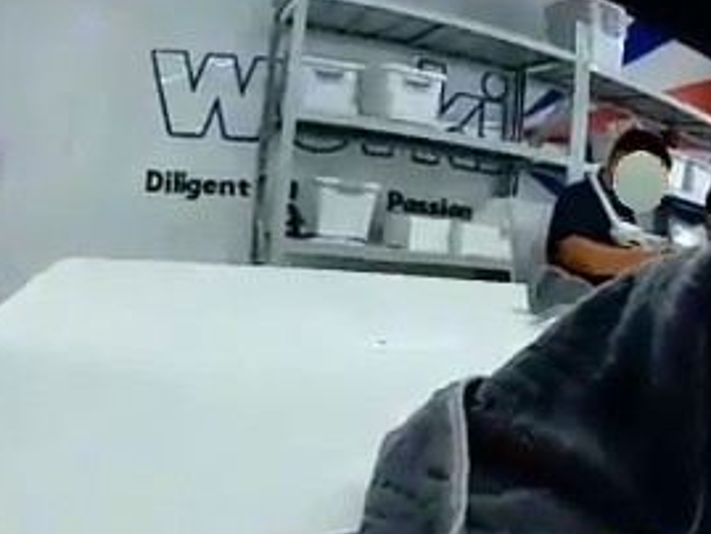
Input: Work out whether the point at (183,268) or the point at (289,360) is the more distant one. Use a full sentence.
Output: Between the point at (183,268) and the point at (289,360), the more distant from the lens is the point at (183,268).
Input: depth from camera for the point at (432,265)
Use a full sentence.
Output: The z-distance from the camera to the point at (432,265) is 2.90 metres.
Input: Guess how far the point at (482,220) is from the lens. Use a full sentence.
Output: Along the camera's viewing axis, the point at (482,220) is 2.79 metres out.
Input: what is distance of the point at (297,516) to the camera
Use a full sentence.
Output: The estimated depth of the point at (297,516) from the camera is 0.27 metres.
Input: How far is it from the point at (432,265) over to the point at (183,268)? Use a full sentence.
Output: The 3D distance between the point at (432,265) and the point at (183,268) comes to 1.96 metres.
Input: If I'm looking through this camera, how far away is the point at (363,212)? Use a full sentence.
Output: The distance from the camera to the point at (363,212) is 2.57 metres.
